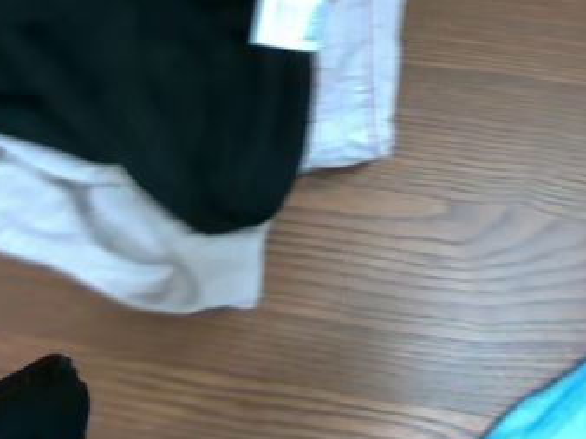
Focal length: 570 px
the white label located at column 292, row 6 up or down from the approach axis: up
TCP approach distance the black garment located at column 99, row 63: 18 centimeters
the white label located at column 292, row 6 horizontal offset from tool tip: left: 2 centimeters
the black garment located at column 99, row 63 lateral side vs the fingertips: left
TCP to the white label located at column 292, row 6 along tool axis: 18 centimeters
